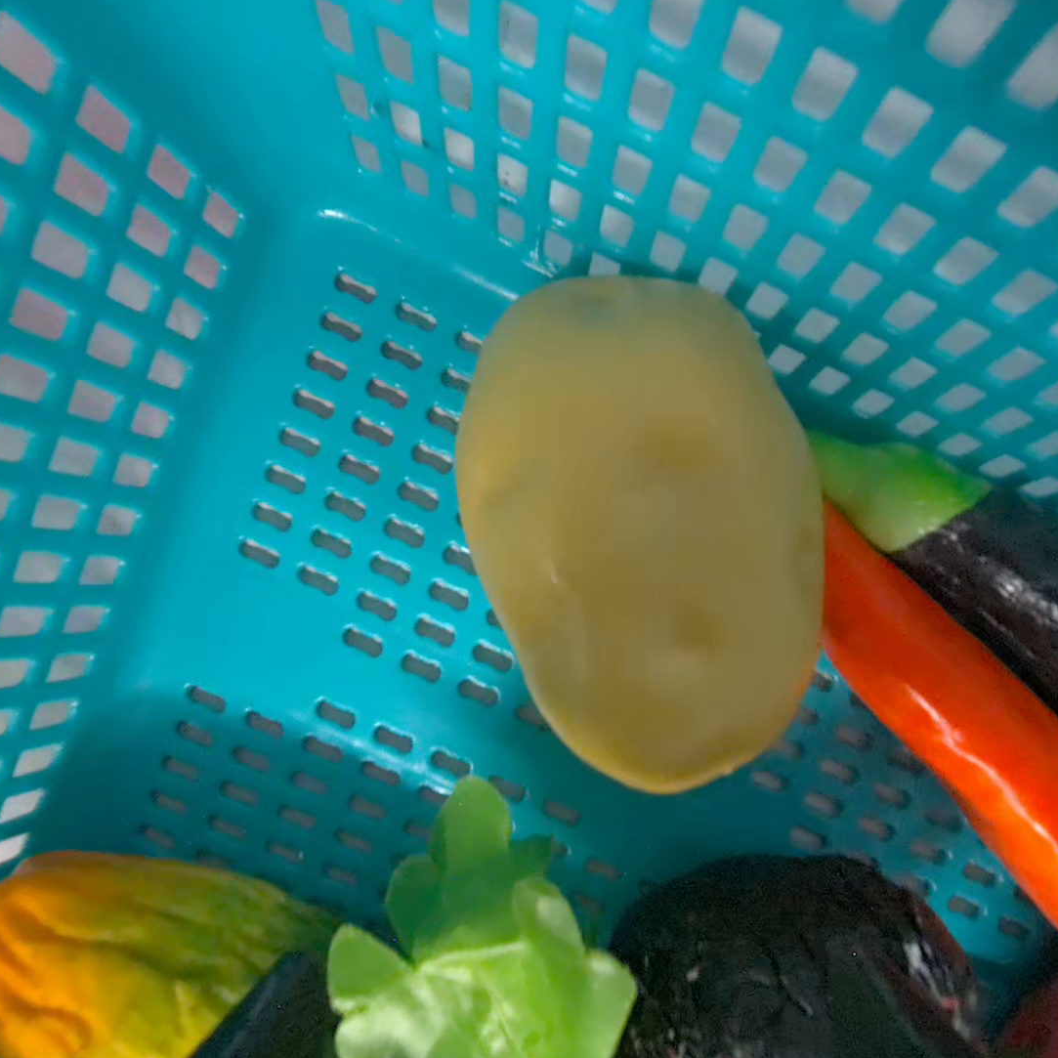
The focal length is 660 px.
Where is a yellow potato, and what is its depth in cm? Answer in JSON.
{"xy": [639, 480], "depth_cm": 10.5}
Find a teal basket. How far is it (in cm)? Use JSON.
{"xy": [65, 272], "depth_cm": 11.1}
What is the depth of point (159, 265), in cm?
12.5
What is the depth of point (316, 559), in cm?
16.0
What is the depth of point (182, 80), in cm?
11.5
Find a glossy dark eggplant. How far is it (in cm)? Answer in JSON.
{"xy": [801, 1029], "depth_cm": 11.9}
